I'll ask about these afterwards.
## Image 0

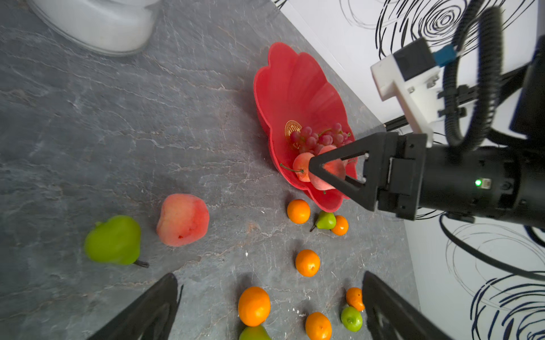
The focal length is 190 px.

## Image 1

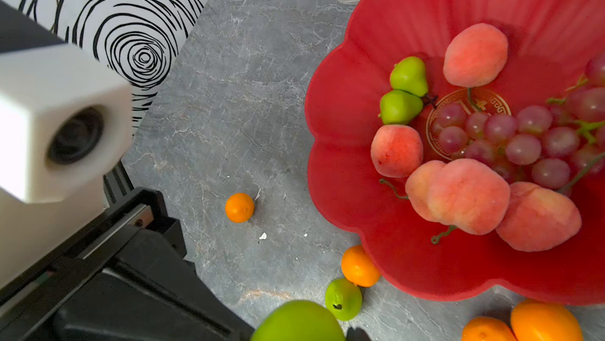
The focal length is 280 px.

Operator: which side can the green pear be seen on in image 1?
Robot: Right
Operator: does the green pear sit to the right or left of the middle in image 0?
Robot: Left
